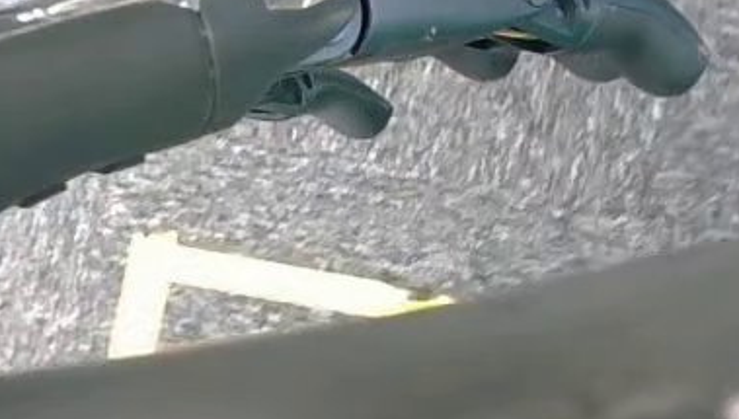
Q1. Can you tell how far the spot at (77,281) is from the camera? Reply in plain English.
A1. That's 56.9 cm.

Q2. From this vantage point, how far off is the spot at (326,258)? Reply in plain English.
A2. The camera is 53.3 cm from the spot at (326,258).

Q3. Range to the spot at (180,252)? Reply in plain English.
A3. 55.6 cm, roughly.

